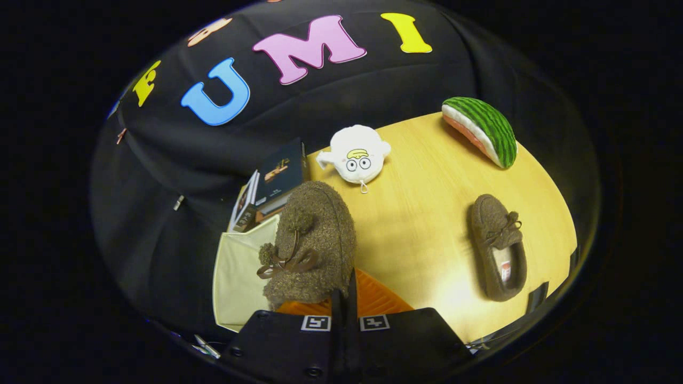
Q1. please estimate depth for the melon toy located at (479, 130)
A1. ~29.8 centimetres

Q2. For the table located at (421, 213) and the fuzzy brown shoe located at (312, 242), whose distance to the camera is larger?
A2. the table

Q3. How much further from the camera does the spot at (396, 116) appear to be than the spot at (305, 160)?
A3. ~15.6 centimetres

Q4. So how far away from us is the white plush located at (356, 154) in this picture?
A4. ~41.7 centimetres

